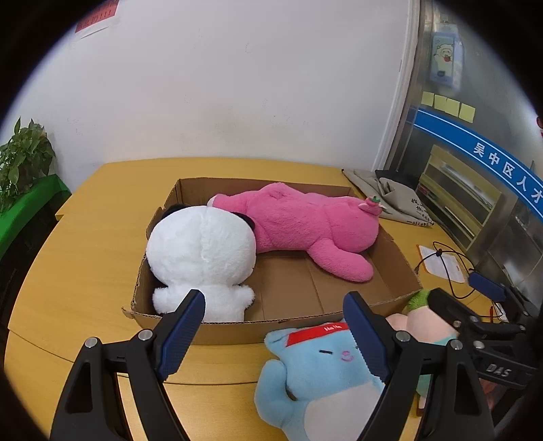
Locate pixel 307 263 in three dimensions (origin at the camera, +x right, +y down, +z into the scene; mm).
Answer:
(66, 56, 392)

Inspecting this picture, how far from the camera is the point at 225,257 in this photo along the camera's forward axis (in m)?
0.242

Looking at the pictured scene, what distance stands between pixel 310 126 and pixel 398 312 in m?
0.746

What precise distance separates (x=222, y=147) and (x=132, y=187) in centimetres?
38.7

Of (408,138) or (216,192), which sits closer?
(216,192)

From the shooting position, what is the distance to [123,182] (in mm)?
543

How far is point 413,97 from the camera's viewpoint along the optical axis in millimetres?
656

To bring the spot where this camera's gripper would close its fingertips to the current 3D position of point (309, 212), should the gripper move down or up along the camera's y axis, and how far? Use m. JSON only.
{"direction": "up", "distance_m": 0.074}

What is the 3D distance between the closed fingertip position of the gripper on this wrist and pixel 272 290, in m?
0.210

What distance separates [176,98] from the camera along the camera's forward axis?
23.27 inches

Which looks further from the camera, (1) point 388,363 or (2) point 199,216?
(2) point 199,216

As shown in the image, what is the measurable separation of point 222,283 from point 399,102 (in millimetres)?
1046

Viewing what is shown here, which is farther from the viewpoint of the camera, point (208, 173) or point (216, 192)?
point (208, 173)

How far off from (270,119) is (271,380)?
2.645 ft

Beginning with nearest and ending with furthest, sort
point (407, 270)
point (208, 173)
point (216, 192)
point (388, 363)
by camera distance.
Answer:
point (388, 363)
point (407, 270)
point (216, 192)
point (208, 173)

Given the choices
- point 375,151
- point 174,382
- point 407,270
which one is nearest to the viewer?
point 174,382

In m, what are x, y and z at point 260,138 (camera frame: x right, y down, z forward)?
(-0.048, -0.380, 0.766)

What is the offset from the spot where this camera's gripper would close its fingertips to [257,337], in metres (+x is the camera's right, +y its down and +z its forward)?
(-0.019, 0.095, 0.107)

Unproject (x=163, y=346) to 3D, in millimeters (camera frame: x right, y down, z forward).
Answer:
(-42, 43, 64)

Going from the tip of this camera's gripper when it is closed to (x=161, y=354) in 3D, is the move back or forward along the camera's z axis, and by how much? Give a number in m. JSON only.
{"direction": "back", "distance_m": 0.070}

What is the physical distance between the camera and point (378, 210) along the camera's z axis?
36.0cm

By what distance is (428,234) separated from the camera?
1.896 feet

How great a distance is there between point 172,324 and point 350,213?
14.11 inches

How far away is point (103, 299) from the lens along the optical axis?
0.250m

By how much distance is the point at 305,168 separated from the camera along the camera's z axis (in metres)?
0.816

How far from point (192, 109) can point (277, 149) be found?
15.03 inches

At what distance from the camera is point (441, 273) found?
43.1cm
